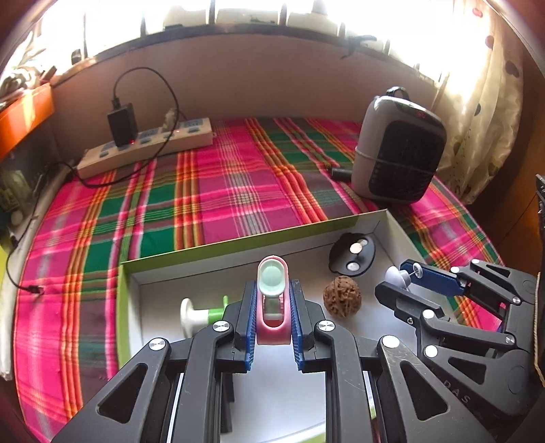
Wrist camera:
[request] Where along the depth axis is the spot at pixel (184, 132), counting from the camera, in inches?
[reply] 11.5
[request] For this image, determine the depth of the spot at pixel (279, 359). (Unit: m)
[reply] 0.128
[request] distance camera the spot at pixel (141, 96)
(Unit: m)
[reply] 0.290
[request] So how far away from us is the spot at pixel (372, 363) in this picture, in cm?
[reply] 6.2
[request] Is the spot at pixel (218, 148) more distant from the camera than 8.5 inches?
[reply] Yes.
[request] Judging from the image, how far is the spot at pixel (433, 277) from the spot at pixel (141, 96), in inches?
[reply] 20.1
